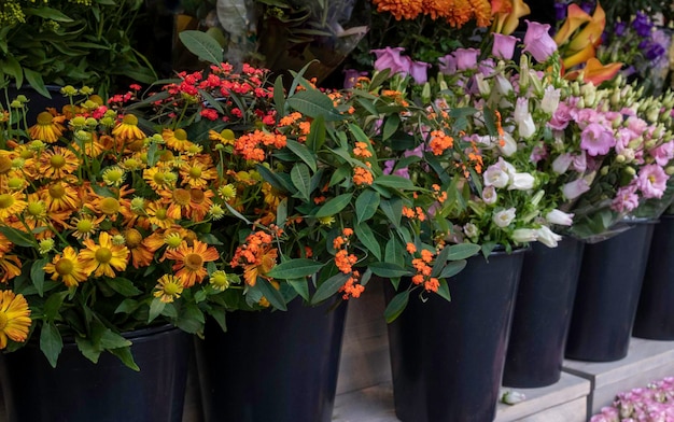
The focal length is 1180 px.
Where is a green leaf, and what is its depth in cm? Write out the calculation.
Pixel: (294, 269)
Endpoints: (265, 275), (324, 264)
Span in the image = √((324 - 265)² + (275 - 264)²) = 60 px
True span ≈ 7.1 cm
Depth = focal length · true span / span in the image = 1180 · 7.1 / 60 = 139.6 cm
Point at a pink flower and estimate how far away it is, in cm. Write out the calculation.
Pixel: (538, 41)
Endpoints: (532, 22), (545, 60)
Span in the image = √((545 - 532)² + (60 - 22)²) = 40 px
True span ≈ 6.5 cm
Depth = focal length · true span / span in the image = 1180 · 6.5 / 40 = 191.8 cm
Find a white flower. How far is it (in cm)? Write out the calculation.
Pixel: (523, 118)
Endpoints: (519, 98), (528, 138)
Span in the image = √((528 - 519)² + (138 - 98)²) = 41 px
True span ≈ 6.1 cm
Depth = focal length · true span / span in the image = 1180 · 6.1 / 41 = 175.6 cm
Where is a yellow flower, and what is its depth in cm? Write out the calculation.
Pixel: (192, 262)
Endpoints: (176, 276), (212, 247)
Span in the image = √((212 - 176)² + (276 - 247)²) = 46 px
True span ≈ 5.3 cm
Depth = focal length · true span / span in the image = 1180 · 5.3 / 46 = 136.0 cm
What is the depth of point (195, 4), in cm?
172.3
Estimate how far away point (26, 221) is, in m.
1.325
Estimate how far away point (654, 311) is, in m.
2.403
